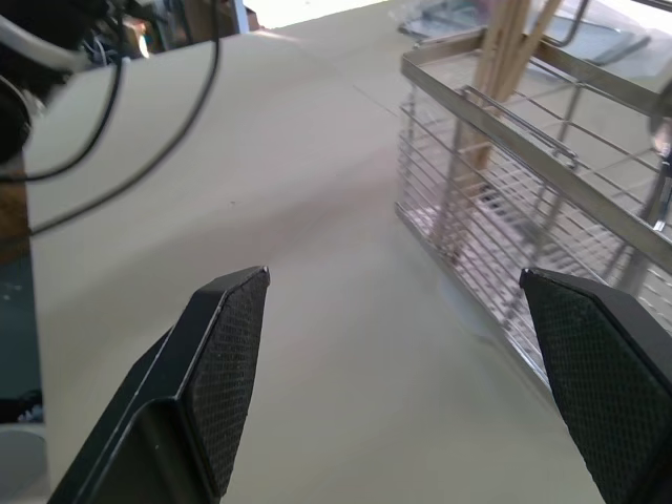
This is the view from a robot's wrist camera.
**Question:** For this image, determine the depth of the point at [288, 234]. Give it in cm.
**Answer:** 35.4 cm

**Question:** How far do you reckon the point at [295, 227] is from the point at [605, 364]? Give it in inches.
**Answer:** 12.0 in

